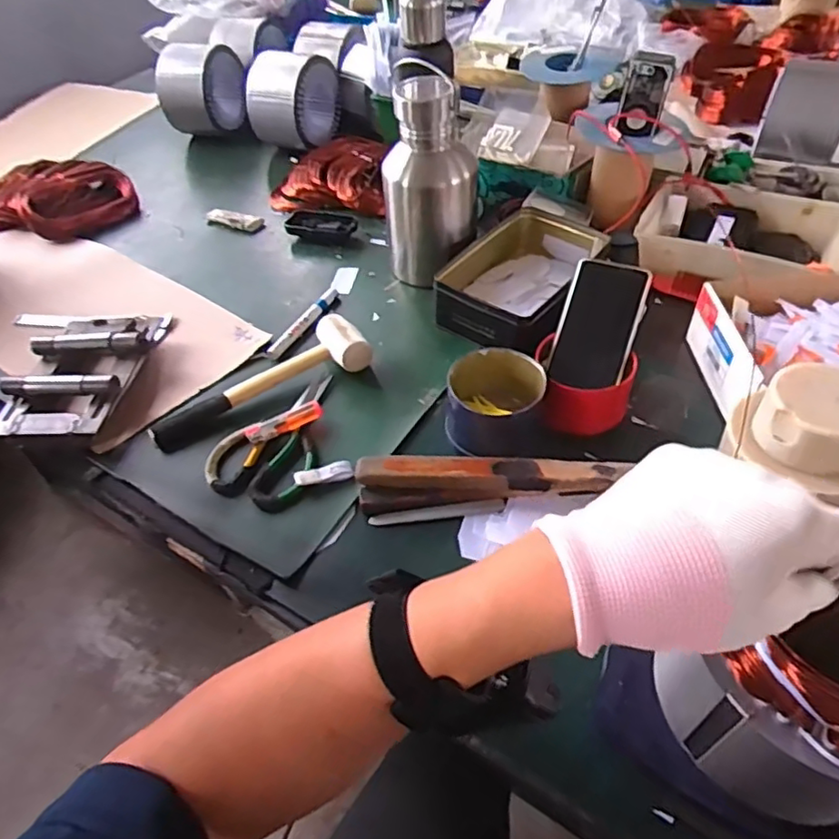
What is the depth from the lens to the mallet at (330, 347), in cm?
69.1
